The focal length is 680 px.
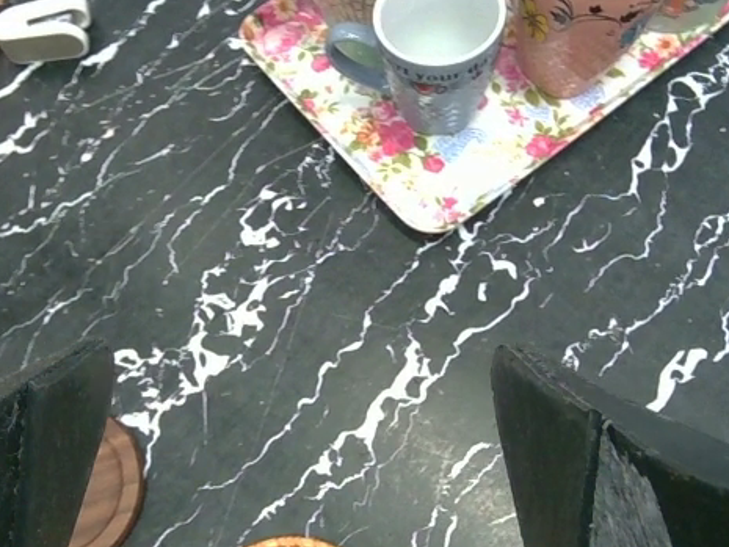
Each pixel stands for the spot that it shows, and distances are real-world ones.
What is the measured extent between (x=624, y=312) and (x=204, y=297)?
243 millimetres

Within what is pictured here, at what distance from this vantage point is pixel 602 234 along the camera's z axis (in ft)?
1.324

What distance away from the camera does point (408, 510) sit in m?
0.355

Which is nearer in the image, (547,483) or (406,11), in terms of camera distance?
(547,483)

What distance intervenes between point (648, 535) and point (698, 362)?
328 millimetres

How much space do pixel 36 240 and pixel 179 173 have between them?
102 mm

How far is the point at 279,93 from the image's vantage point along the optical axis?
1.504ft

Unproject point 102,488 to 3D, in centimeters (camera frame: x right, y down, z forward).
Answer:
(-14.3, 11.7, 36.3)

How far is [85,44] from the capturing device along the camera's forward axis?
47.3 centimetres

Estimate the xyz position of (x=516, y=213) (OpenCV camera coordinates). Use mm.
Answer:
(91, -36, 412)

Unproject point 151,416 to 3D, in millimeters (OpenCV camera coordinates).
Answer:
(-122, 81, 383)

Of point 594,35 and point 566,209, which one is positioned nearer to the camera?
point 594,35

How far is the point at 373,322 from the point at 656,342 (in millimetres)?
155

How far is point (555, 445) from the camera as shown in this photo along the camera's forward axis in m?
0.111

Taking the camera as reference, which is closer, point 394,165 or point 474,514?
point 474,514

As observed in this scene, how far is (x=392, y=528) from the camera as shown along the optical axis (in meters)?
0.352

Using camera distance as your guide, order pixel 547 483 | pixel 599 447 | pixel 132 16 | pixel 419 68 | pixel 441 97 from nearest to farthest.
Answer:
pixel 599 447 → pixel 547 483 → pixel 419 68 → pixel 441 97 → pixel 132 16

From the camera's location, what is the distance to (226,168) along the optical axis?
439mm

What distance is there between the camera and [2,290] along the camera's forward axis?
0.418m

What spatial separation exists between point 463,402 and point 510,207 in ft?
0.400

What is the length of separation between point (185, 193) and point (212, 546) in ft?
0.704

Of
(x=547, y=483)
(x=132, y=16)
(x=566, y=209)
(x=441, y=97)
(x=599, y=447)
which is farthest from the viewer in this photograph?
(x=132, y=16)

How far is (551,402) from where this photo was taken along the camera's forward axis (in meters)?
0.113
